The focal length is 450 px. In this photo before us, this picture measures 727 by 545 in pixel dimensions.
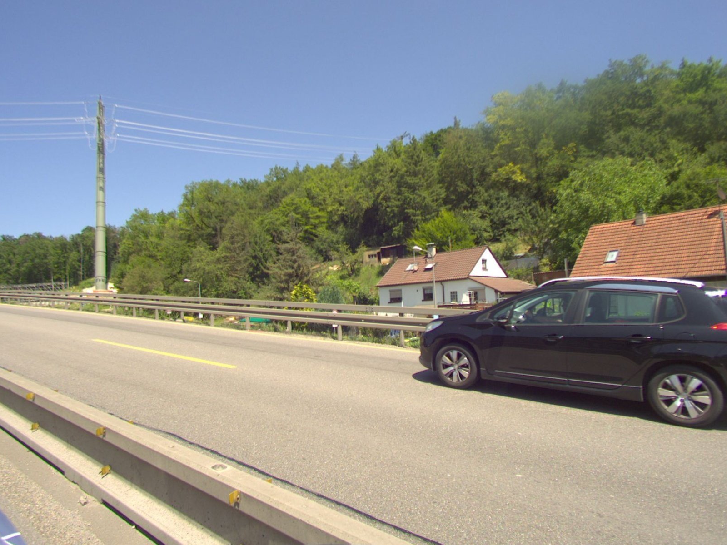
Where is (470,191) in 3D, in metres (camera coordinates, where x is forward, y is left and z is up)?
(69.15, -15.90, 11.86)

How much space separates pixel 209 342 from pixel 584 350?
8547 mm

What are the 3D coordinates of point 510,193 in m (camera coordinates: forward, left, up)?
(67.52, -21.29, 11.23)

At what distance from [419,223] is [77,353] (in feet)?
177

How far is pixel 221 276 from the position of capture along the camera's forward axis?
231ft

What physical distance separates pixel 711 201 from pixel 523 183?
31.5 metres

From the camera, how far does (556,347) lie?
5.83 meters

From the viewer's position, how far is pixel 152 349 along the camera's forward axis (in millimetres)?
9911

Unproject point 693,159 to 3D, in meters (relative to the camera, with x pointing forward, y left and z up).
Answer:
(51.14, -35.32, 11.84)

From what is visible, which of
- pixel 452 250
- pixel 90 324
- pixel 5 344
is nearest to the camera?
pixel 5 344

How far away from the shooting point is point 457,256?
4377 centimetres

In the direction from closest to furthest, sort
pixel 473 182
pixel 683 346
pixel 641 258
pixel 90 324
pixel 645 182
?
pixel 683 346
pixel 90 324
pixel 641 258
pixel 645 182
pixel 473 182

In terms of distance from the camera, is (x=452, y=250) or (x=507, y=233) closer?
(x=452, y=250)

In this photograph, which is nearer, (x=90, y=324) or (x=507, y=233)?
(x=90, y=324)

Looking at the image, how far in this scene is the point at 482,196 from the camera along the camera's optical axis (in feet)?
221

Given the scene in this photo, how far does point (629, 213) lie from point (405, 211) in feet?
107

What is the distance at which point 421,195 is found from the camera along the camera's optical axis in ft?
203

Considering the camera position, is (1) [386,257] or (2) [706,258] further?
(1) [386,257]

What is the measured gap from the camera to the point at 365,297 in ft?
177

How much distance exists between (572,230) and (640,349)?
130 feet

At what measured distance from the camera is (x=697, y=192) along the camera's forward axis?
121ft

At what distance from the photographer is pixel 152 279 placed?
252 feet

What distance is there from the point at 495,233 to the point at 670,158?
68.6 ft
